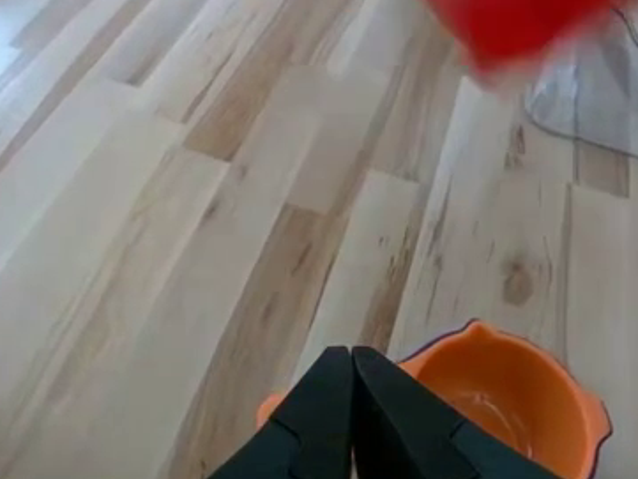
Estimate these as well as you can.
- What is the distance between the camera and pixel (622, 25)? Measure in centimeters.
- I'd say 54.4 cm.
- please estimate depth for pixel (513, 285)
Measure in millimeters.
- 352 mm.
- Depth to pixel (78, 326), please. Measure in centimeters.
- 30.6 cm, roughly.
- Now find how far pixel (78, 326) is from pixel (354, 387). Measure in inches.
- That's roughly 10.2 in.
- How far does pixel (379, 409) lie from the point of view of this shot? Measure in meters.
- Its depth is about 0.079 m.
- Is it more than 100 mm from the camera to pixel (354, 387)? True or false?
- false
